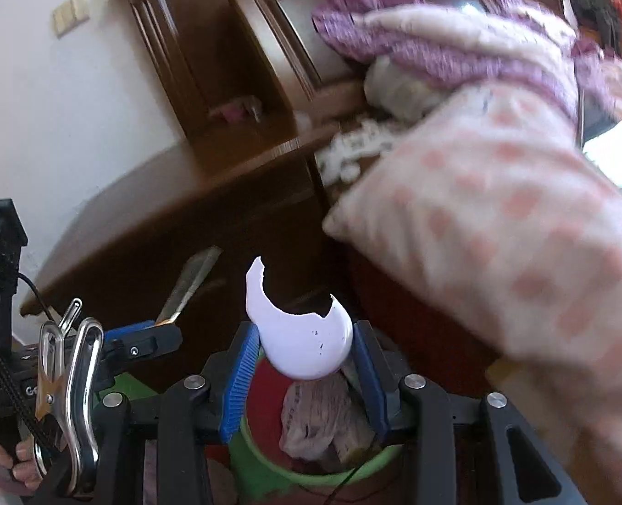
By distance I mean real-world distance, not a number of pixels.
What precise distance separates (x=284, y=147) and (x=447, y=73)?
0.220 metres

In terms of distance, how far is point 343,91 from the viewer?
1.342ft

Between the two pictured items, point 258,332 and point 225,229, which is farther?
point 225,229

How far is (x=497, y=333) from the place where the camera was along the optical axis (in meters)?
0.126

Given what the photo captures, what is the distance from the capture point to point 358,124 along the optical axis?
1.381ft

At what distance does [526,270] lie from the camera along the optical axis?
0.113 metres

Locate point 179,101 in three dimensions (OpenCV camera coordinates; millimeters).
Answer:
(-268, -310, 471)

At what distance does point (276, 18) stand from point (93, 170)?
1.660 feet

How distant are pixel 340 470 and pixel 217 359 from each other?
0.390 meters

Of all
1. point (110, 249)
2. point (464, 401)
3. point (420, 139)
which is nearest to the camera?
point (464, 401)

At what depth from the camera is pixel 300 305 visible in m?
0.415

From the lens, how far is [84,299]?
0.828 feet

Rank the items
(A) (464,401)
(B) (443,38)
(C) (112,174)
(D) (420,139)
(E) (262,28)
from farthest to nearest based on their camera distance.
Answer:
(C) (112,174) > (E) (262,28) > (B) (443,38) > (D) (420,139) > (A) (464,401)

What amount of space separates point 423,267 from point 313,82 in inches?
14.83

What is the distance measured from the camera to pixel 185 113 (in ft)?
1.609

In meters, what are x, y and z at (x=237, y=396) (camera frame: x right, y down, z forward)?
(-0.024, 0.047, 0.082)

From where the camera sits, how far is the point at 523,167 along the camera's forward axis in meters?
0.132

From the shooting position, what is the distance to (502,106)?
0.546ft

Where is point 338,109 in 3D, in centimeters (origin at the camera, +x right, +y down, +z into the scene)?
(4.6, -23.3, 41.5)

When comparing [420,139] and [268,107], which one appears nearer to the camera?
[420,139]

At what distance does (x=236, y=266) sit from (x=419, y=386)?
0.949ft

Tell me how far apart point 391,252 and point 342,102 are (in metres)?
0.331

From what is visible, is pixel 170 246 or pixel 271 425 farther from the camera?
pixel 271 425
